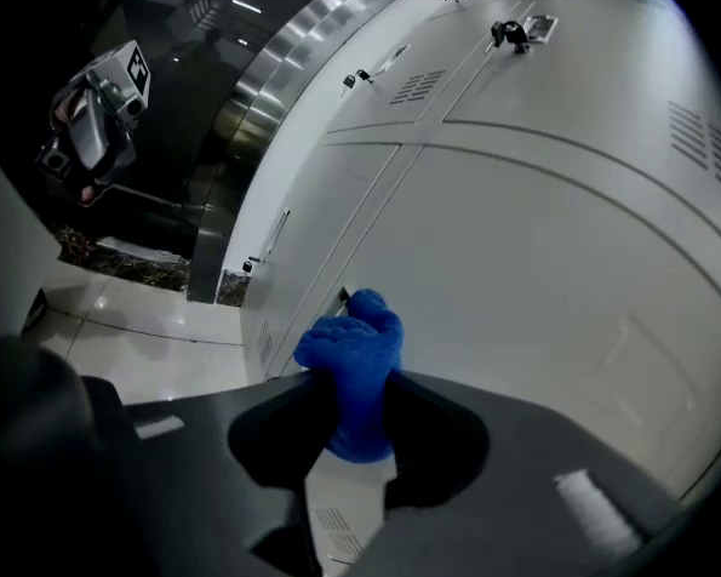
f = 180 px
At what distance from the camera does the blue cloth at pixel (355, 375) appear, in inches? Roughly 3 inches
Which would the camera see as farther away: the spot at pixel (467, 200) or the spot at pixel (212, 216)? The spot at pixel (212, 216)
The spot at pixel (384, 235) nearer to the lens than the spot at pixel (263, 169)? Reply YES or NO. YES
